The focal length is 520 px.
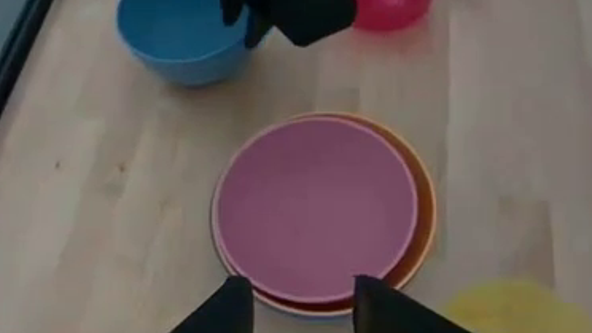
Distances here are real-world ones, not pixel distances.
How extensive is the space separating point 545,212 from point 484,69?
0.162 m

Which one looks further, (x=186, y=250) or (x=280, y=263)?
(x=186, y=250)

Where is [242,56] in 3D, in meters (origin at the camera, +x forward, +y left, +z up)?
(0.507, 0.053, 0.105)

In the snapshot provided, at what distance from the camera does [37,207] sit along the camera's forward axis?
48.4cm

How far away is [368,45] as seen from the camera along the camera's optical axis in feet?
1.854

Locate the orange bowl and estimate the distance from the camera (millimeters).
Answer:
(422, 207), 381 millimeters

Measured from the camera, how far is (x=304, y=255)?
0.383 metres

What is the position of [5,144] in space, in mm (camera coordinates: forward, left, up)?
(526, 307, 24)

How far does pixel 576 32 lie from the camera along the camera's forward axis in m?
0.557

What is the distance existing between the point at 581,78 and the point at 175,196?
40.9cm

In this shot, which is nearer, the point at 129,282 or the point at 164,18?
the point at 129,282

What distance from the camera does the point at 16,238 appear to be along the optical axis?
469mm

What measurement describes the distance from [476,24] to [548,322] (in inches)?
12.50

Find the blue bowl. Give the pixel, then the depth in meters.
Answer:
(179, 26), 0.558 meters

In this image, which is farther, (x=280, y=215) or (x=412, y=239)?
(x=280, y=215)

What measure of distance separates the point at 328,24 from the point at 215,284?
0.230m

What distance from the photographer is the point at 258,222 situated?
15.55 inches

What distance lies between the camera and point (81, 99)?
0.551 meters

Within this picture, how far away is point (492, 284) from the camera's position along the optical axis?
16.79 inches
